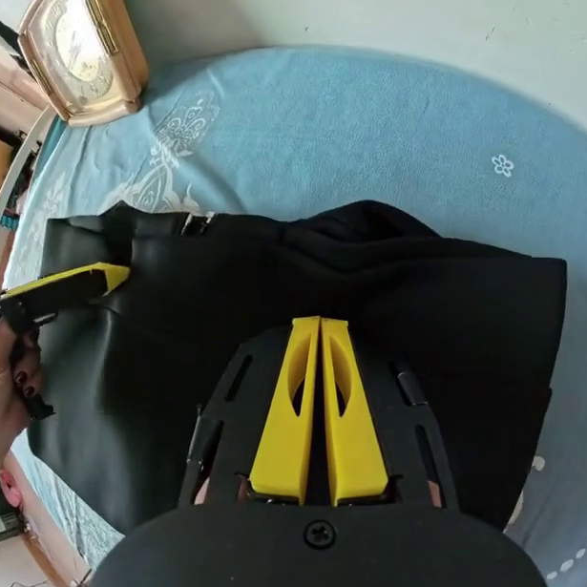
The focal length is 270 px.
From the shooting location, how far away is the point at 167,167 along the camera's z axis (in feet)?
1.43

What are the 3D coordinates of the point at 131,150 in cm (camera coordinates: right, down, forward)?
(-35.8, -31.9, 49.6)

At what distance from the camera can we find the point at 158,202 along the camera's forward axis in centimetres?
42.5

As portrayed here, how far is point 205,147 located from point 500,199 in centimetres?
43.7

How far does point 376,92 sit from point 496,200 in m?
0.23

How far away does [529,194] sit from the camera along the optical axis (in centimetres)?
23.5

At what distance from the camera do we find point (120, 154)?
1.675ft

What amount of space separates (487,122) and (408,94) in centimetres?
11.5

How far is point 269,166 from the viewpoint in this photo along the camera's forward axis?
14.12 inches

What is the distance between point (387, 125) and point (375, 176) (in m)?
0.09

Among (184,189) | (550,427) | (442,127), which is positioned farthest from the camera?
(184,189)

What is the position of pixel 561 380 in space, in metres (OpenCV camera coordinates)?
(0.300, 0.087, 0.192)

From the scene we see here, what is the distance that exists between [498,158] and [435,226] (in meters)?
0.14

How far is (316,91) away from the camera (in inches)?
14.13

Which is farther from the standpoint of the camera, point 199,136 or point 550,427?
point 199,136

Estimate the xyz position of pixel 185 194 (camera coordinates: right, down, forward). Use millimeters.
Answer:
(-173, -160, 404)

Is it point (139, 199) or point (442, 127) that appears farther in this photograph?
point (139, 199)

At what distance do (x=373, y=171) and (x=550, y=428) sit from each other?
0.37 meters

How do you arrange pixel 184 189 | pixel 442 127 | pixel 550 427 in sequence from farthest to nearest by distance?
pixel 184 189
pixel 442 127
pixel 550 427

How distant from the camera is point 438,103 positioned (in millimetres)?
290

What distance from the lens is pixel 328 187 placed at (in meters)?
0.32

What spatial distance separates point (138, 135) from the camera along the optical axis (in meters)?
0.50

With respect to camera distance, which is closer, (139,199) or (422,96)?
(422,96)
